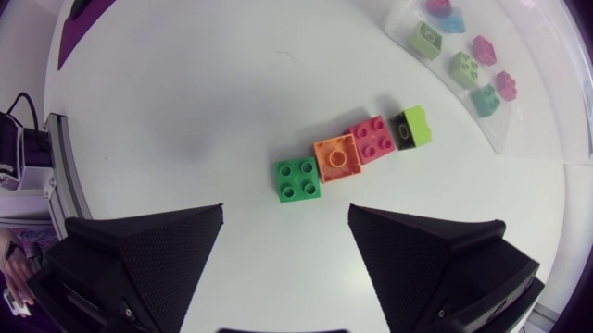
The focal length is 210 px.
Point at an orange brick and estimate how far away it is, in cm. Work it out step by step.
Pixel: (336, 154)
Opposite edges: (318, 163), (357, 152)
Apparent size = √((357 - 318)² + (163 - 152)²) = 41 px
Actual size ≈ 3.1 cm
Distance = focal length × actual size / apparent size = 210 × 3.1 / 41 = 15.9 cm
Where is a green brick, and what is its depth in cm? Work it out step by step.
Pixel: (297, 177)
Opposite edges: (276, 182), (318, 176)
Apparent size = √((318 - 276)² + (182 - 176)²) = 42 px
Actual size ≈ 3.2 cm
Distance = focal length × actual size / apparent size = 210 × 3.2 / 42 = 16.0 cm
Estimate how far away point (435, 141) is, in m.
0.174
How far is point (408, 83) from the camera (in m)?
0.179
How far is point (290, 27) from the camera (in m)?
0.185
